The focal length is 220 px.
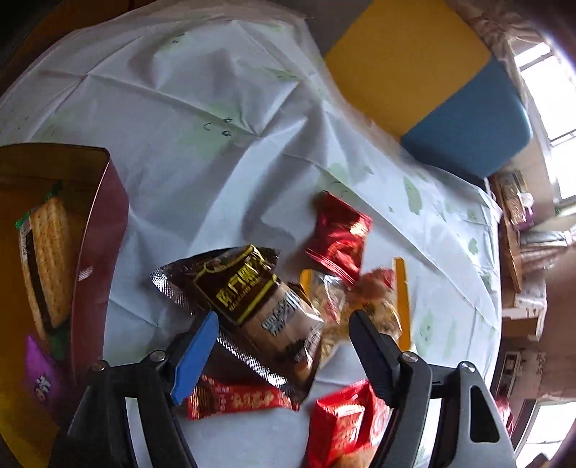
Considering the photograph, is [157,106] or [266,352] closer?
[266,352]

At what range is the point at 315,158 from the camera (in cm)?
18.3

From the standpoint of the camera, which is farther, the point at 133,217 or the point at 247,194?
the point at 247,194

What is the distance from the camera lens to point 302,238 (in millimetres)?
170

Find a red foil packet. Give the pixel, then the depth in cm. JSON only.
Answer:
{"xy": [338, 234], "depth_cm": 16.0}

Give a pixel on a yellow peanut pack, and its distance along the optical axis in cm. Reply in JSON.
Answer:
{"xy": [360, 302], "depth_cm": 15.2}

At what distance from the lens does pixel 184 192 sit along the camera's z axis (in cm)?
14.2

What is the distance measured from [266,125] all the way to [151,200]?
4.62 inches

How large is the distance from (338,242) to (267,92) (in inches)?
6.74

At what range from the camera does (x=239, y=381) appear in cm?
12.5

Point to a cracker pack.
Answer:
(47,266)

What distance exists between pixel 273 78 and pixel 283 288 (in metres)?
0.234

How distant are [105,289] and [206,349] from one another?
0.255 feet

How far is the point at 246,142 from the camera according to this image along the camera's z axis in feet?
0.537

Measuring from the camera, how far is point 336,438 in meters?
0.138

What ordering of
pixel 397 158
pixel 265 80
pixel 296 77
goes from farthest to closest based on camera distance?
pixel 397 158 > pixel 296 77 > pixel 265 80

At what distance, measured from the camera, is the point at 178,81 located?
15.4 cm

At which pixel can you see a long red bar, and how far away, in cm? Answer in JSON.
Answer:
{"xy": [234, 398], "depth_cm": 11.3}

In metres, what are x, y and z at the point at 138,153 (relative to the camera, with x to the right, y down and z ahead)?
(-0.111, -0.076, 0.133)

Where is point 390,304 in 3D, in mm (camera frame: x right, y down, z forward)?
(80, 39, 149)

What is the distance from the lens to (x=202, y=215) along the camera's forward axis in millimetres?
142

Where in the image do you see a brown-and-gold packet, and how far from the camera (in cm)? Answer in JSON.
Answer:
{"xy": [252, 299], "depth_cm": 11.7}

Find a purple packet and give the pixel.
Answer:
[40, 378]
